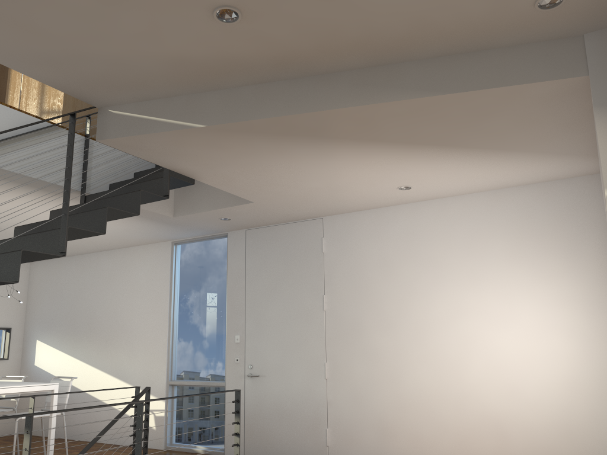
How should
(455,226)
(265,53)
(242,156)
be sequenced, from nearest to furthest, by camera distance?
1. (265,53)
2. (242,156)
3. (455,226)

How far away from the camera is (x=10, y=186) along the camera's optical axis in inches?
153

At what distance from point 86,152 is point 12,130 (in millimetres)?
1454

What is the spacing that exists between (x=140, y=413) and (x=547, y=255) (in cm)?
300

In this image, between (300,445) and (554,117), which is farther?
(300,445)

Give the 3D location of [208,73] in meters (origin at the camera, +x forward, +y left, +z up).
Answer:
(2.73, 0.49, 0.87)

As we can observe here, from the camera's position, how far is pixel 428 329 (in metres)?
4.22

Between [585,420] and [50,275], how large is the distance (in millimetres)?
6211

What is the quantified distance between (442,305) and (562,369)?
3.12ft

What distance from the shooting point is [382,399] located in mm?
4318

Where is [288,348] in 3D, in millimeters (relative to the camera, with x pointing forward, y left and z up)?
(4844, 134, -985)

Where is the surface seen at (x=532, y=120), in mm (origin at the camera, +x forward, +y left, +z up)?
(2877, -1254, 661)

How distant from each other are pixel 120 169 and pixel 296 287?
73.4 inches

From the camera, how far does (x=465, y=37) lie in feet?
8.02

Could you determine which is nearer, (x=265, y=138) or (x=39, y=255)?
(x=39, y=255)

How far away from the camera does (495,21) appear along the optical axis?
233 centimetres

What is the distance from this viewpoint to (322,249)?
483 cm

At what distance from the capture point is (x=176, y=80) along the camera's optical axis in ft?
9.18

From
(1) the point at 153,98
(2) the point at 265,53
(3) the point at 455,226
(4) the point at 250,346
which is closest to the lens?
(2) the point at 265,53

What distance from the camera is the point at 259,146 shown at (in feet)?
10.5

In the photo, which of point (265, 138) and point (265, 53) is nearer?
point (265, 53)

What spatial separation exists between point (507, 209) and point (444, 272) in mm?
685

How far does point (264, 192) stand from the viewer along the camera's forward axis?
4.11m
